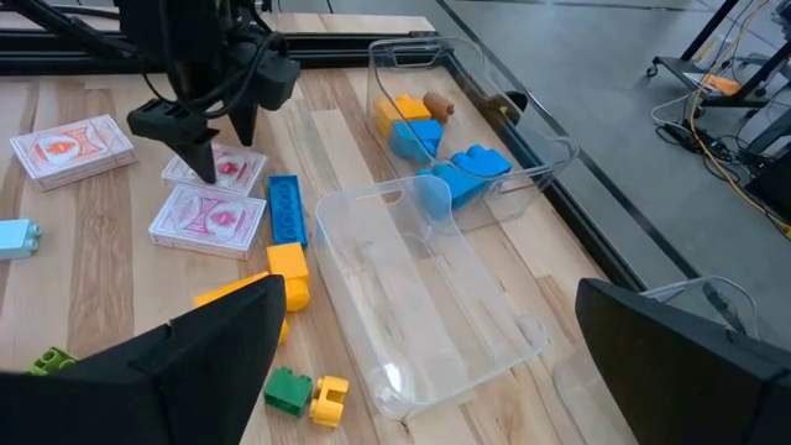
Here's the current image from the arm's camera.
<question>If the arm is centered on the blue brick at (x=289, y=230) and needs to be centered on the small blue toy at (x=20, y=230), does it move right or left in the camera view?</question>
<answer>Left</answer>
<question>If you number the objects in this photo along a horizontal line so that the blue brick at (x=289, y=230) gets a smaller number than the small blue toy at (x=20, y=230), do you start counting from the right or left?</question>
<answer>Right</answer>
